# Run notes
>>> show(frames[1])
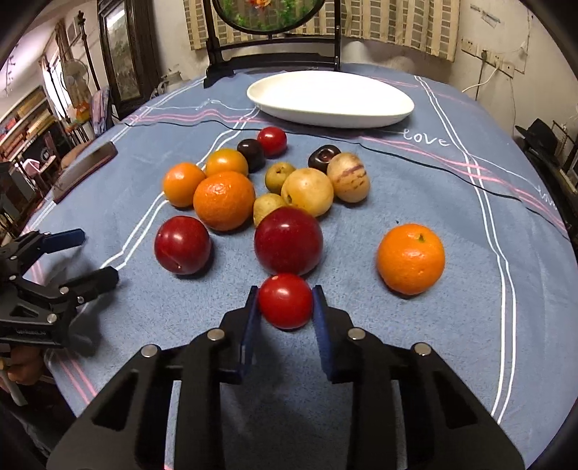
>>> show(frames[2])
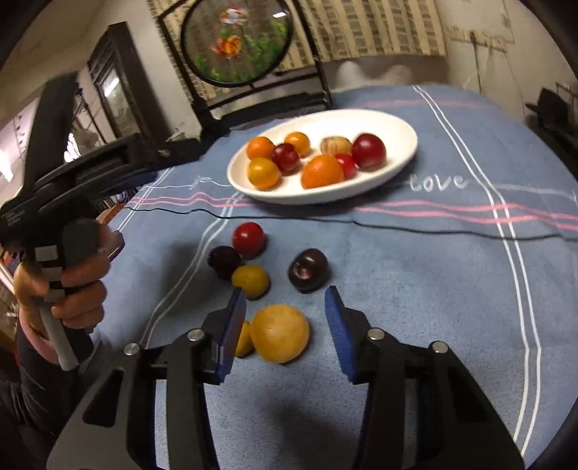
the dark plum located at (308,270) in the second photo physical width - 3.0 cm.
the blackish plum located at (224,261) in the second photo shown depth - 18.3 cm.
